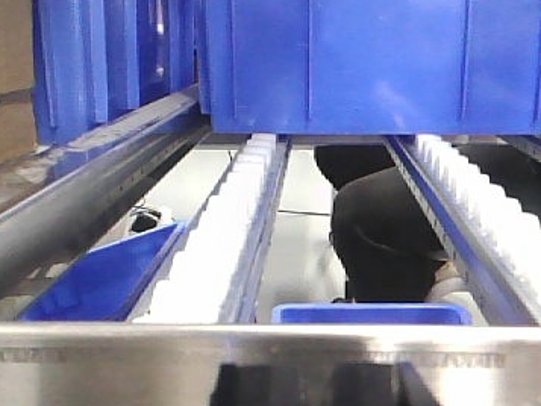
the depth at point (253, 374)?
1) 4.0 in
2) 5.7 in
1
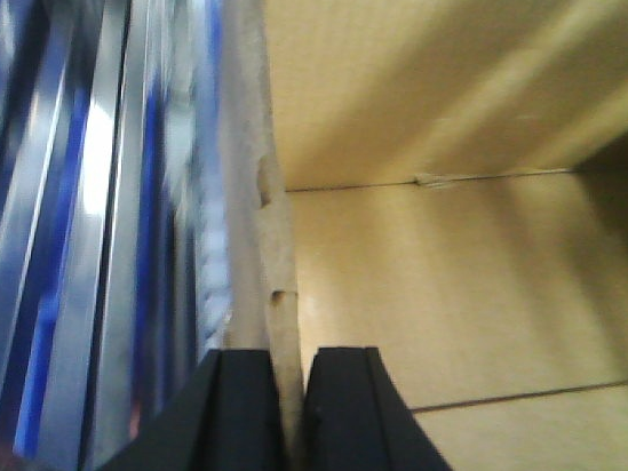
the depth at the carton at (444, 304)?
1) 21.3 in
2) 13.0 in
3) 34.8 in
2
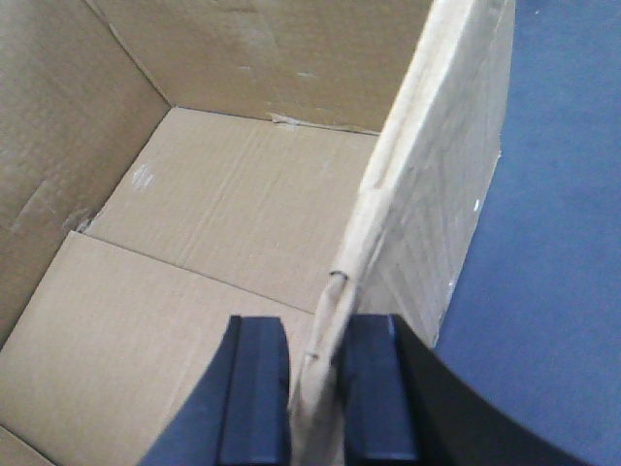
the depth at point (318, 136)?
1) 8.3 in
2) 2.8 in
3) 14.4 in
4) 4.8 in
3
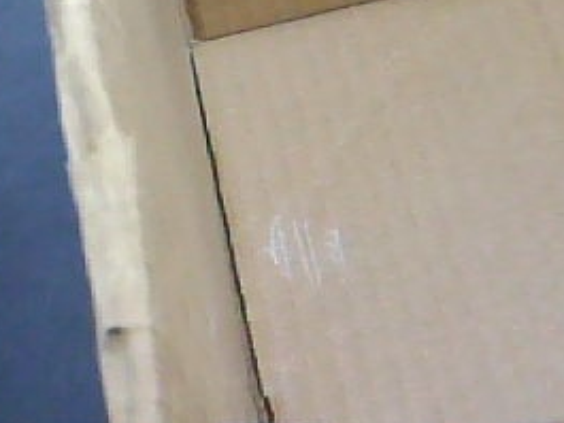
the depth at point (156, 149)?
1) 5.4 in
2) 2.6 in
1
